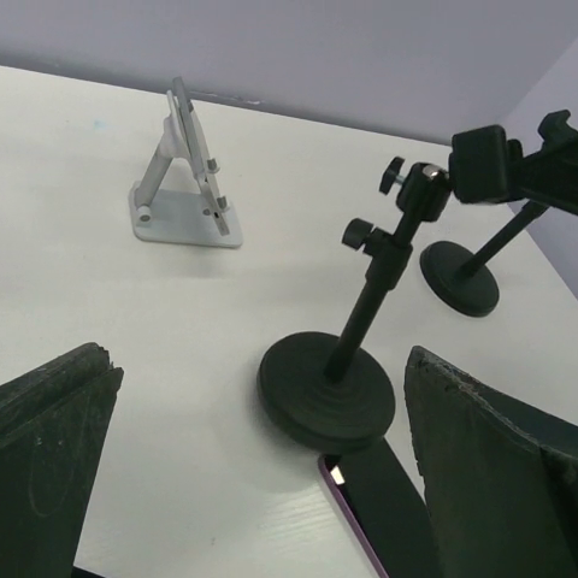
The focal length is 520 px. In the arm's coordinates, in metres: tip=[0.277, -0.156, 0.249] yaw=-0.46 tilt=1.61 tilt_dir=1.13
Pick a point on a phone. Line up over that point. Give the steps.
Phone: pixel (366, 478)
Where the gripper would land: (104, 562)
Gap right in the picture ≈ 0.191 m
Gap up in the picture ≈ 0.082 m
Picture right, in the arm's axes = (cos(yaw), sin(yaw)) = (cos(-0.46), sin(-0.46)) = (0.896, -0.444)
Picture up, in the arm's axes = (-sin(yaw), cos(yaw)) = (0.444, 0.896)
Move = gap right × picture right + gap up × picture up = 0.191 × (0.896, -0.444) + 0.082 × (0.444, 0.896) = (0.208, -0.011) m
Goal = tip + move = (0.277, -0.156) + (0.208, -0.011) = (0.485, -0.167) m
Distance to move = √(0.208² + (-0.011)²) = 0.208 m
Already lined up (within 0.02 m)? 0.208 ≥ 0.02, so no
